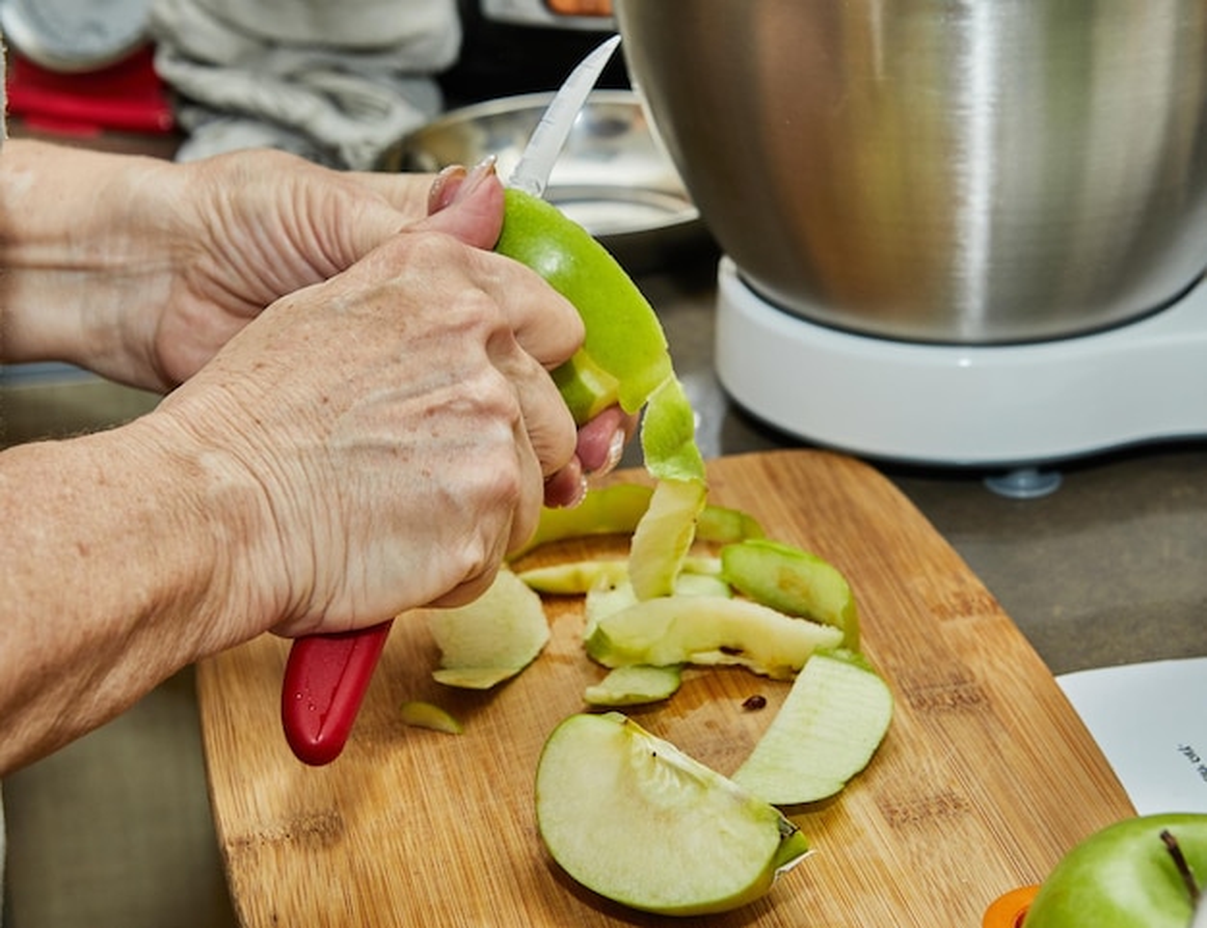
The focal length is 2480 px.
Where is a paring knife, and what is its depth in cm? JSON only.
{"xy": [357, 655], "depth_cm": 58.1}
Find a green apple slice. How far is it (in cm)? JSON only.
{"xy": [654, 820], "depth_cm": 60.0}
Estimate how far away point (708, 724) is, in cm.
66.4
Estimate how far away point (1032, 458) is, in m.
0.753
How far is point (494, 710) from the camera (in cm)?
66.7
